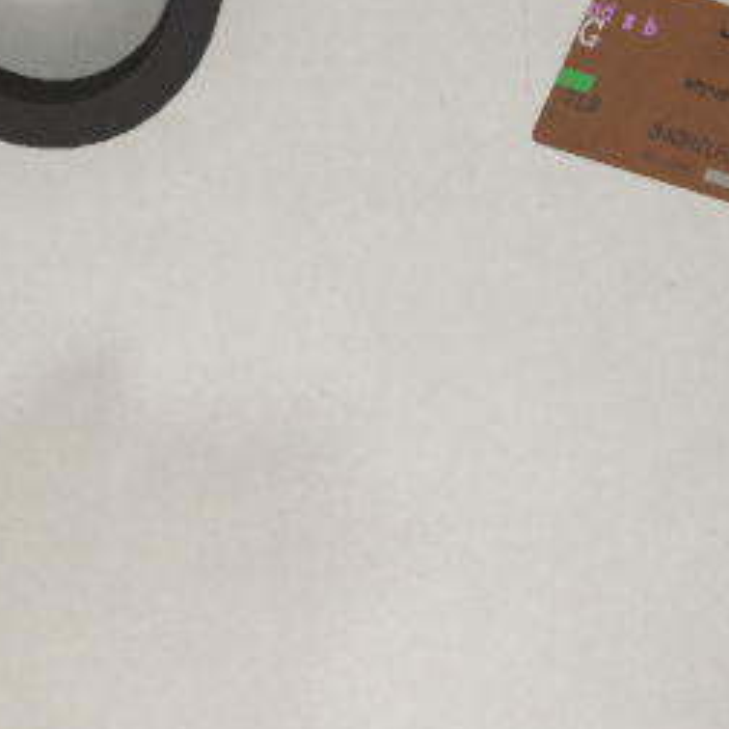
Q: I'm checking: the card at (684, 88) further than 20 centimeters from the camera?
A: Yes
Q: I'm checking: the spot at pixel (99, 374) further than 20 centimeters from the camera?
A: Yes
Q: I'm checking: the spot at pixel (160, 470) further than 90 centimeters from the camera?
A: No
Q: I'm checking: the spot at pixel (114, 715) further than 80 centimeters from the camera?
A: No
